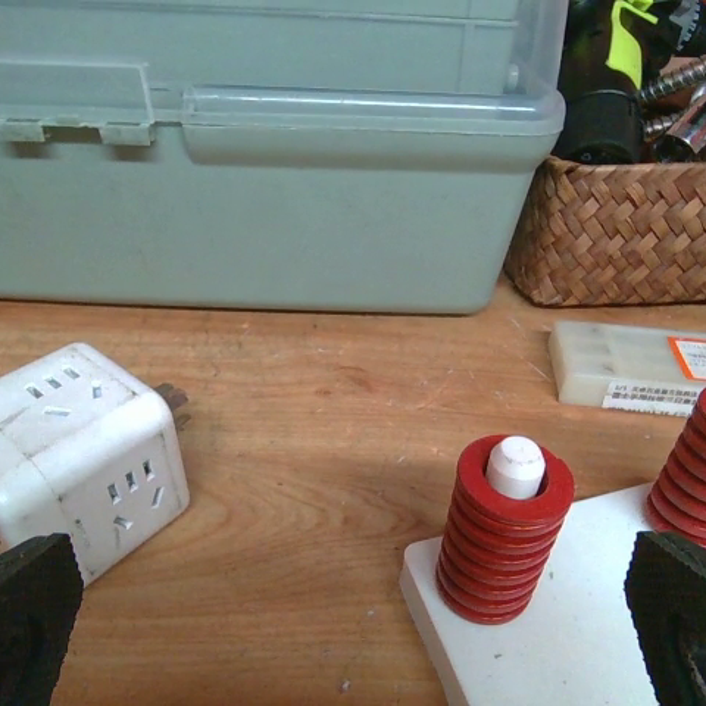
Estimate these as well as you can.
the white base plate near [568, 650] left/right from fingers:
62 mm right.
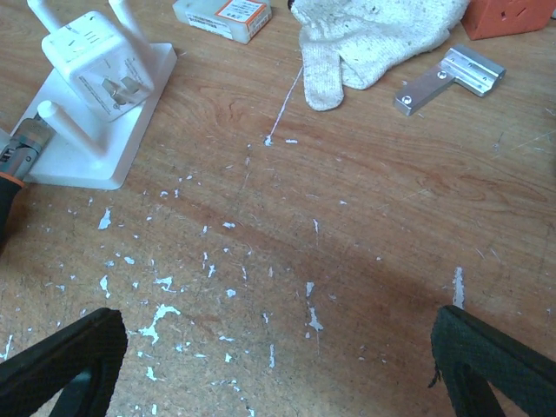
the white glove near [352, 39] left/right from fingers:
61 mm right.
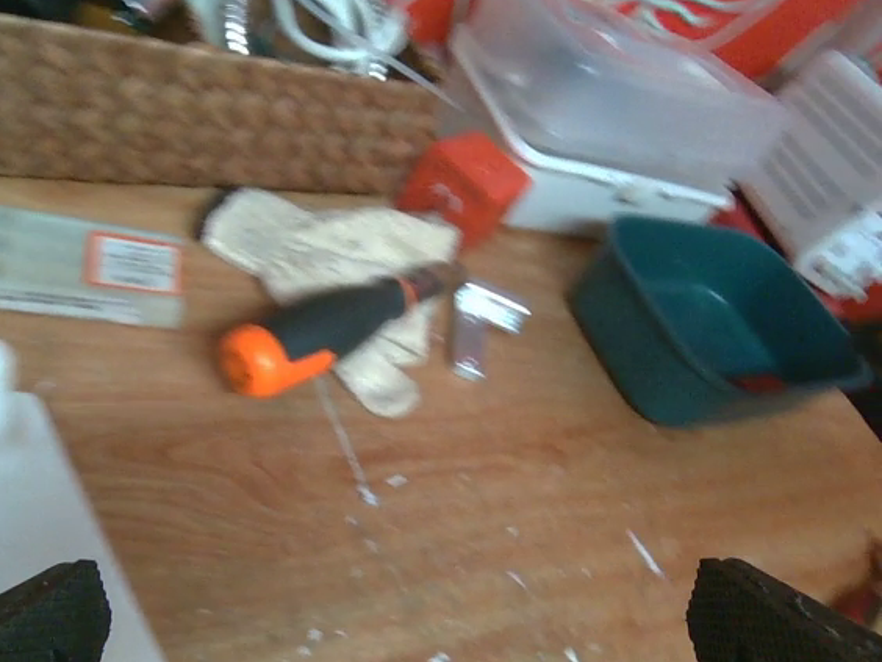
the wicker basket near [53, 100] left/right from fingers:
161 mm left.
